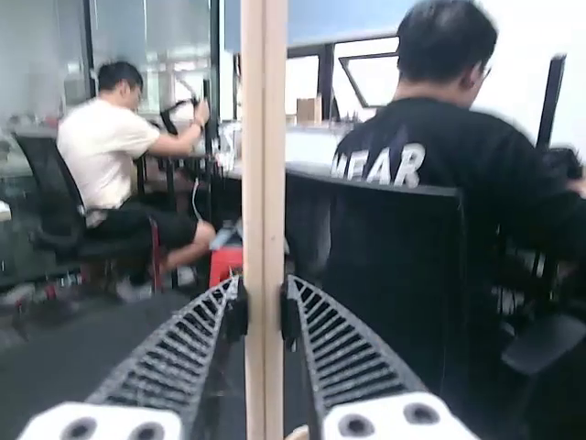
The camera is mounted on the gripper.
[INFO] the spot at pixel (451, 71) rearward offset from the stick near (265, 137) (inches): 22
[INFO] the spot at pixel (63, 304) camera range (inches): 57
[INFO] the spot at pixel (263, 60) ↔ the spot at pixel (451, 71) distance (inches): 26
[INFO] the spot at pixel (365, 274) depth (from camera) (inches): 27
[INFO] distance from camera to the spot at pixel (571, 134) (inches): 57
[INFO] distance between the stick near (265, 137) and the spot at pixel (365, 274) (inches): 23
[INFO] estimated depth of the spot at pixel (580, 72) (inches): 56
[INFO] the spot at pixel (263, 60) distance from lens (inches): 5
